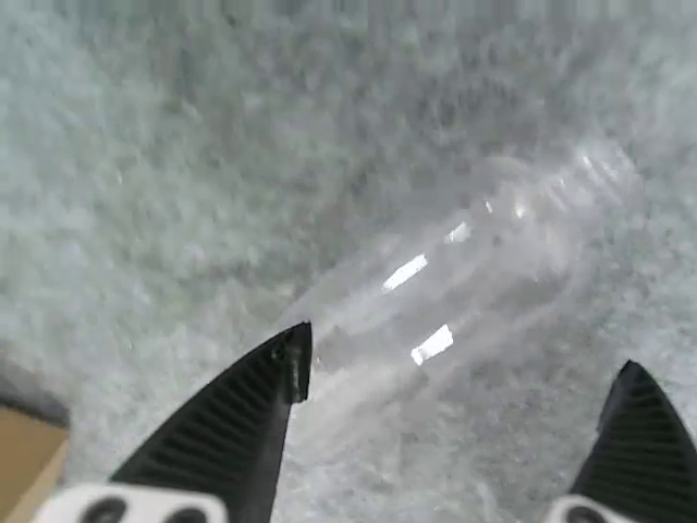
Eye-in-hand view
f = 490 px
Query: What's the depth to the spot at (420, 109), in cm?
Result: 13.2 centimetres
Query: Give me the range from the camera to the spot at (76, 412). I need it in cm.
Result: 18.2 centimetres
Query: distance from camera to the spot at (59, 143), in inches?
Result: 5.4 inches
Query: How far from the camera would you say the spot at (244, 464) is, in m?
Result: 0.087 metres
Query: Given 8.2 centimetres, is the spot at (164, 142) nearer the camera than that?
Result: nope
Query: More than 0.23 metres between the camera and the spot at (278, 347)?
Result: nope
